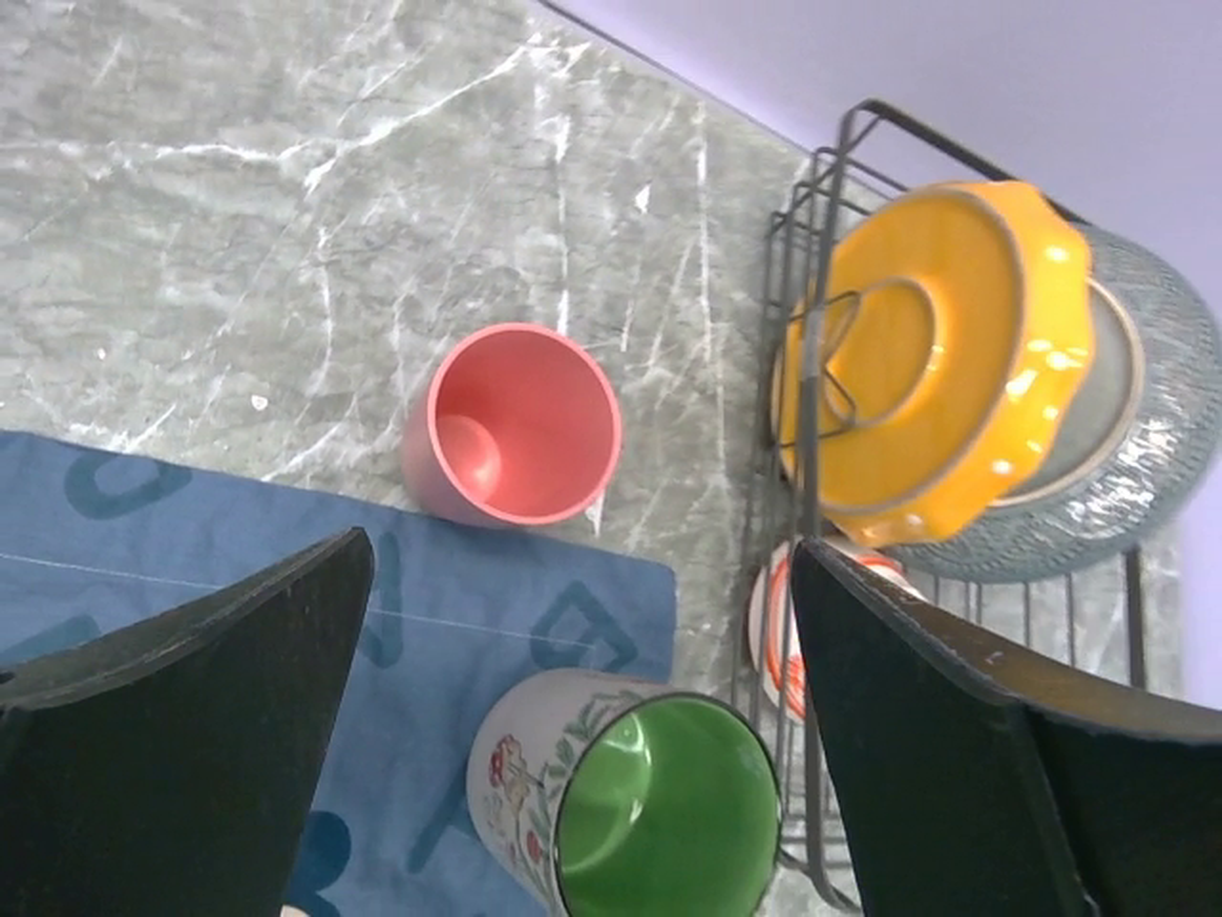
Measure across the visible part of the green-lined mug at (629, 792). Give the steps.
Actual size ≈ 13.8 cm
Endpoints: (468, 792), (778, 792)
Size in pixels = 778 - 468 = 310 px
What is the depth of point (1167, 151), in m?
0.493
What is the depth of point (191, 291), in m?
0.334
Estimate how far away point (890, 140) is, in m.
0.515
